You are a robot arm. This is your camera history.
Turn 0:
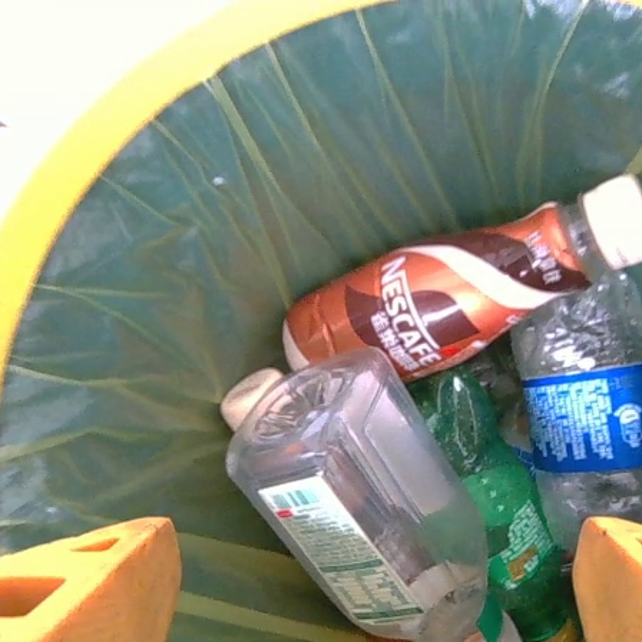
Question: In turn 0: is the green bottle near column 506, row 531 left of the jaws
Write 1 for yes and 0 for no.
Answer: 0

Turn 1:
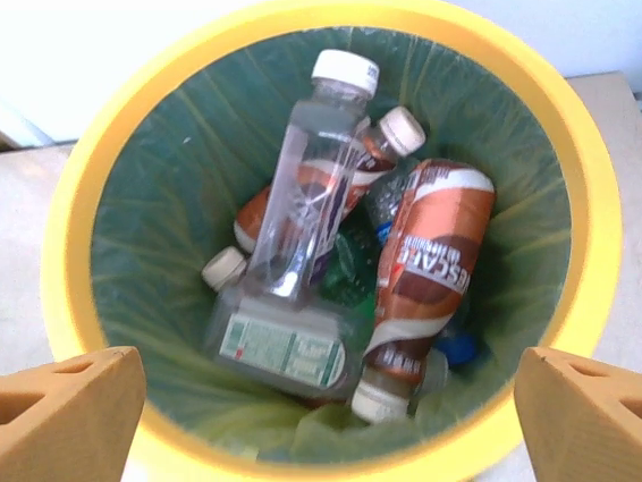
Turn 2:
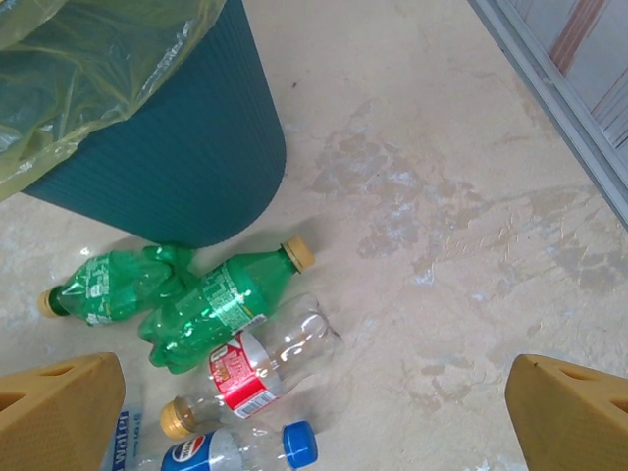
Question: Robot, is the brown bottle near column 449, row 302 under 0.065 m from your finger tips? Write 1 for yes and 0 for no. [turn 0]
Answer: 0

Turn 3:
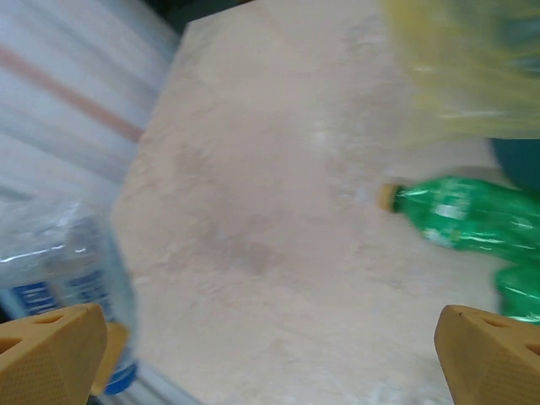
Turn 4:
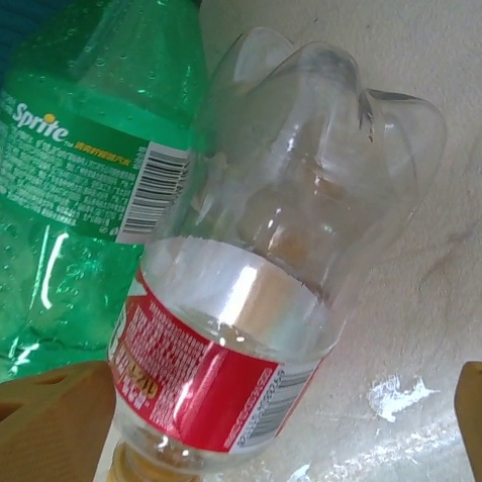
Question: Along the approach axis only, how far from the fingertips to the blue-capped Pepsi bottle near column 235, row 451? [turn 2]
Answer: 0.12 m or so.

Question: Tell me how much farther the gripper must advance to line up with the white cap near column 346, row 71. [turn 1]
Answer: Around 0.20 m to go.

